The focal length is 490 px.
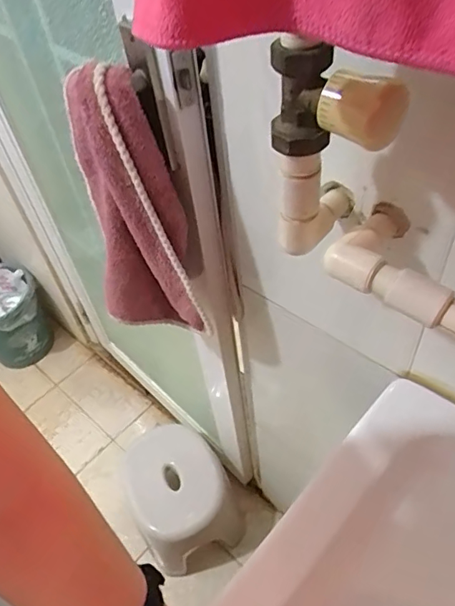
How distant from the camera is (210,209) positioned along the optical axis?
2.033 feet

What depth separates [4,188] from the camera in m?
1.191

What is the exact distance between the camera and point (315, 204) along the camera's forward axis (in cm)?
39.7

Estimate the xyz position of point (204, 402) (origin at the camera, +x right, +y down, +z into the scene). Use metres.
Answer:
(-0.055, 0.238, 1.159)

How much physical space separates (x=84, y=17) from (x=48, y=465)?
19.64 inches

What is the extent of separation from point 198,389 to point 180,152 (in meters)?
0.710

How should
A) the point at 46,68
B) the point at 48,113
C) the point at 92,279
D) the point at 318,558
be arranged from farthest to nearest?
the point at 92,279 > the point at 48,113 > the point at 46,68 > the point at 318,558

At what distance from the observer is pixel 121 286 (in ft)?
2.073

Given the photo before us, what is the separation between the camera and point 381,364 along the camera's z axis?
1.856 ft

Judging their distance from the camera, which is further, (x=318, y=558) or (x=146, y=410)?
(x=146, y=410)

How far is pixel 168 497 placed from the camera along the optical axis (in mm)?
1112

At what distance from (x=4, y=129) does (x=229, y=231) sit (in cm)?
65.5

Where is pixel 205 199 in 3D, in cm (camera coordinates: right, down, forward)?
(-2.7, -12.8, 60.6)

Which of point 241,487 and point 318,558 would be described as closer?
point 318,558

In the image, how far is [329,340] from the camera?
613 millimetres

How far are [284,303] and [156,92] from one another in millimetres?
291

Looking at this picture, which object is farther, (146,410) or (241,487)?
(146,410)

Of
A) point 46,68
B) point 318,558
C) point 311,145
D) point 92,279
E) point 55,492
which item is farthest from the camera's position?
point 92,279

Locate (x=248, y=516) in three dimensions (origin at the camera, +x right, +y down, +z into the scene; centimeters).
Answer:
(5.2, 53.0, 120.2)

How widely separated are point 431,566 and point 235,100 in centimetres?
47.0

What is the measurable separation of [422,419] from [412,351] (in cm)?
7.0

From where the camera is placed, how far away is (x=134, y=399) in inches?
58.56

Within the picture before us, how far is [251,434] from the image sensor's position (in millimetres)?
1028
